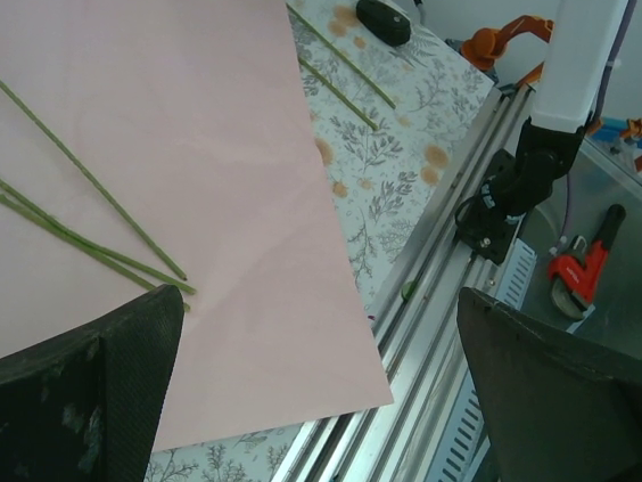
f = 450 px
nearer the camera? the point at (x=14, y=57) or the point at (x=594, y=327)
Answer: The point at (x=14, y=57).
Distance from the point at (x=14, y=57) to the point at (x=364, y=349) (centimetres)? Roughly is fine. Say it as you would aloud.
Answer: Forty-five centimetres.
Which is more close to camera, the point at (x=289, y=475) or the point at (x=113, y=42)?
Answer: The point at (x=289, y=475).
